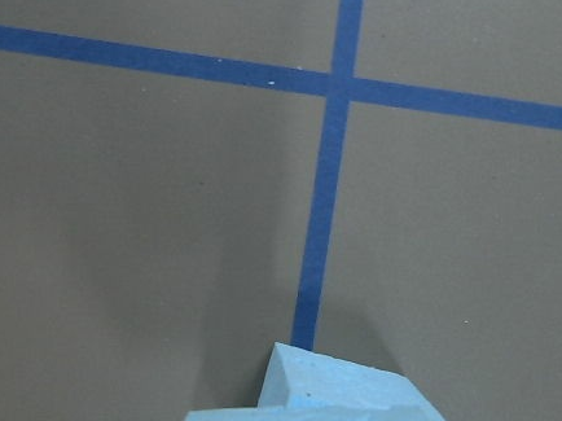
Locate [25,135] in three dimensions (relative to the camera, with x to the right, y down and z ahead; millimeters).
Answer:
(-105, -31, 243)

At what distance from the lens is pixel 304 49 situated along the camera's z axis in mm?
249

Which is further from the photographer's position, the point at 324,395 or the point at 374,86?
the point at 374,86

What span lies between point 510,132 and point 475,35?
0.143 ft

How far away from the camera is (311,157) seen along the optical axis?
25.2 cm

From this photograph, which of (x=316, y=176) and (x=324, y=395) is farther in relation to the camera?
(x=316, y=176)

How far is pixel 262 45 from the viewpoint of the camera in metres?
0.25

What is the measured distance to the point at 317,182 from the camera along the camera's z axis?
9.94 inches

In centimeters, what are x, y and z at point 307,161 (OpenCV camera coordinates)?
(1.1, -2.1, 25.2)

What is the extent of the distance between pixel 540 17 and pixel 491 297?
0.394ft

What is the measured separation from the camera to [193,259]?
25.1 cm

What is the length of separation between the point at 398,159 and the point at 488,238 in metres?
0.05

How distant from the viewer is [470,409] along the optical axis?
26.3cm

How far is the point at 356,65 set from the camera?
25.1 cm

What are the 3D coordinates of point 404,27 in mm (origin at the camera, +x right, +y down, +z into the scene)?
(52, -76, 251)

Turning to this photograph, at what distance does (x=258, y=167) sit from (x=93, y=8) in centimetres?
9.4

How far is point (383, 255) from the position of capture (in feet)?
0.84

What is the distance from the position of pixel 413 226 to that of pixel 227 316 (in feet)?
0.29

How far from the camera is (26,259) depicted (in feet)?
0.81

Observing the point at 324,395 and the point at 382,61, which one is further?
the point at 382,61

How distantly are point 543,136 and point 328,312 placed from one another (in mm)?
118
